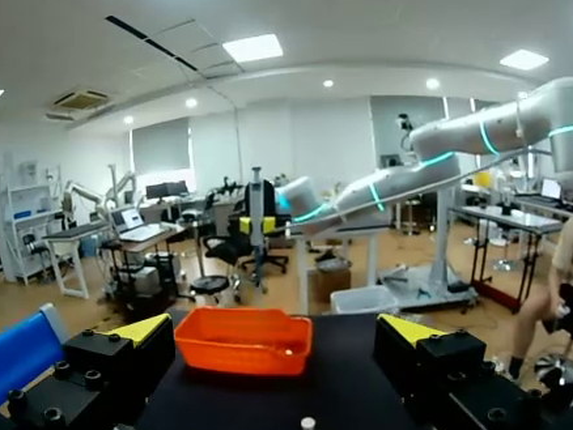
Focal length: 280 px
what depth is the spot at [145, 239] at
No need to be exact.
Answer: It's roughly 197 centimeters from the lens.
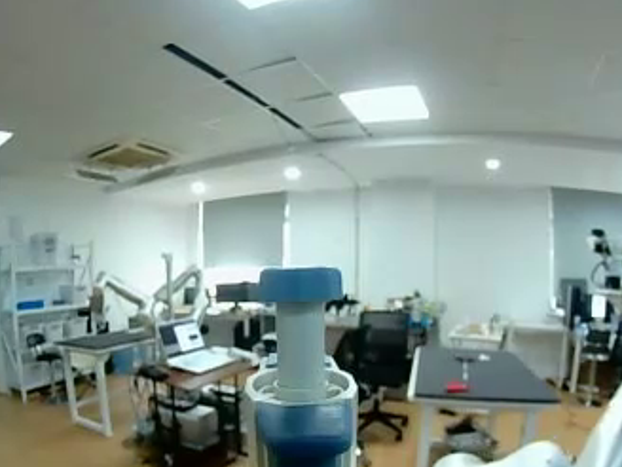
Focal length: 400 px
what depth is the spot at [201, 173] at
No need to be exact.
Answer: It's roughly 463 centimeters from the lens.
